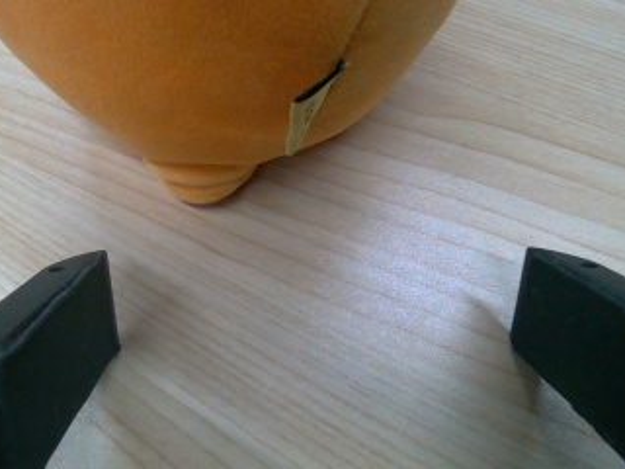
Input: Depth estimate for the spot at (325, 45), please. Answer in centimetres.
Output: Its depth is about 6.7 cm.
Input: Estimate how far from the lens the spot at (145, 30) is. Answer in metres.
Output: Somewhere near 0.061 m.
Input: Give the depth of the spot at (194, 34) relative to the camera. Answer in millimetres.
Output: 62 mm.
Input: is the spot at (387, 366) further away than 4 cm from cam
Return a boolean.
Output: true
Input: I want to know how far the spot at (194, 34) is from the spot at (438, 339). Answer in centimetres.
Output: About 8.4 cm.
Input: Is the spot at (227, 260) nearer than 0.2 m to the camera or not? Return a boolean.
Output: true
